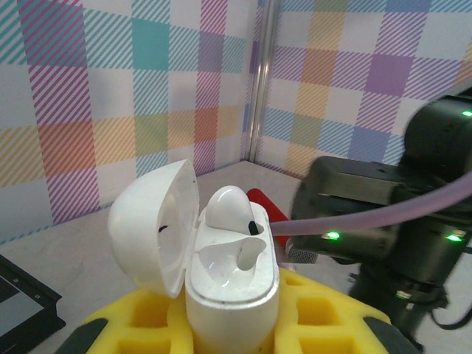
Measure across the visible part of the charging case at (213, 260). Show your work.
Physical size ≈ 4.3 cm
Endpoints: (135, 181), (275, 322)
Size in pixels = √((275 − 135)² + (322 − 181)²) = 199 px
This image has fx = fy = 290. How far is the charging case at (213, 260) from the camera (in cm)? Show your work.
Depth = focal length × physical size / size in pixels = 290 × 4.3 / 199 = 6.3 cm
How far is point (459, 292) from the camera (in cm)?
43.6
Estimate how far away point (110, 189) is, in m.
0.583
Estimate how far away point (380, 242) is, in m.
0.192
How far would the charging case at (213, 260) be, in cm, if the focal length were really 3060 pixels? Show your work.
Depth = focal length × physical size / size in pixels = 3060 × 4.3 / 199 = 66.1 cm
